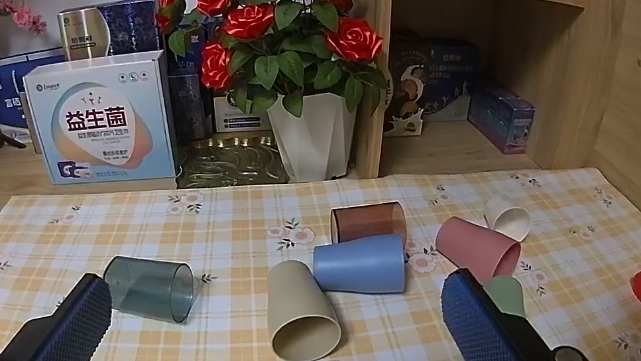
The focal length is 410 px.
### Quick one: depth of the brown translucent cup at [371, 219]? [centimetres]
around 51.2 centimetres

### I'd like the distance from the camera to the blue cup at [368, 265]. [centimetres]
around 44.7 centimetres

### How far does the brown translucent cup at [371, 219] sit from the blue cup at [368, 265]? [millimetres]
around 80 millimetres

